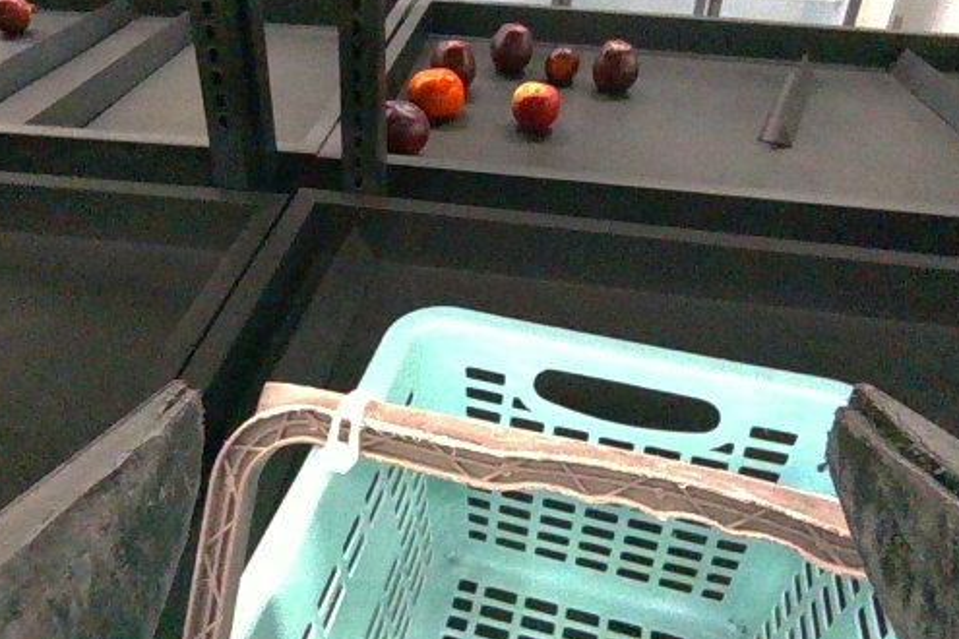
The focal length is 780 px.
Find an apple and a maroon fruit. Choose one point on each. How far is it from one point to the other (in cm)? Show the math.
Apple: at (539, 109), depth ≈ 122.1 cm
Maroon fruit: at (407, 126), depth ≈ 104.3 cm
Offset across the image ≈ 20.7 cm
Depth offset = 122.1 - 104.3 = 17.8 cm
Straight-line distance = √(offset across the image² + depth offset²) = √(20.7² + 17.8²) = 27.3 cm
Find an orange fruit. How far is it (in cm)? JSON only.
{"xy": [438, 91], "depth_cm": 118.2}
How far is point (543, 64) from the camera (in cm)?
150.7
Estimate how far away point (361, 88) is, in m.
0.785
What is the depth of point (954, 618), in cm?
7.8
